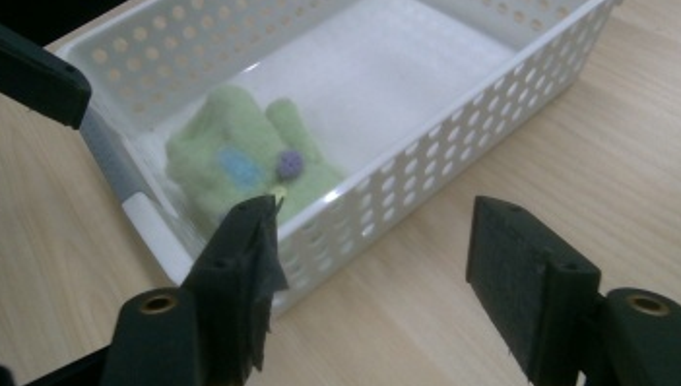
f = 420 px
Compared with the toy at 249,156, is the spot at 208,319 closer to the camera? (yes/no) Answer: Yes.
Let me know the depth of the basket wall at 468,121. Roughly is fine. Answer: 22 cm.
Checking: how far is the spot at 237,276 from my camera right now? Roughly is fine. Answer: 7 cm.
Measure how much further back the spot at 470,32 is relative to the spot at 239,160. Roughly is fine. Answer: 10 cm.
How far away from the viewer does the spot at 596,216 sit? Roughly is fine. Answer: 24 cm.
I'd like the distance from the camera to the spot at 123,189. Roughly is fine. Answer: 19 cm.
